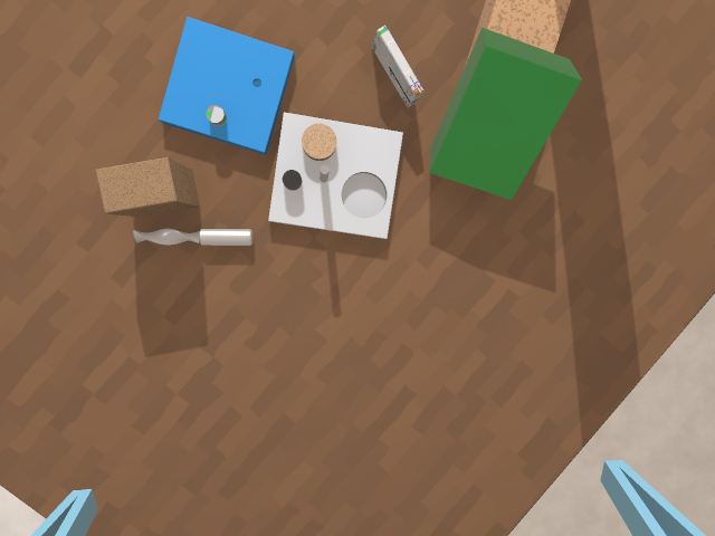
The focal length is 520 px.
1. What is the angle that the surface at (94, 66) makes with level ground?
0 deg
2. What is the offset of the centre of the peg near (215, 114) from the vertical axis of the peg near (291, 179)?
7 centimetres
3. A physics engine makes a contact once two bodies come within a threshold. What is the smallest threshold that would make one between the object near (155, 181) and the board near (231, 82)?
3 centimetres
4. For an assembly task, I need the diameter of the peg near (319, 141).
3 centimetres
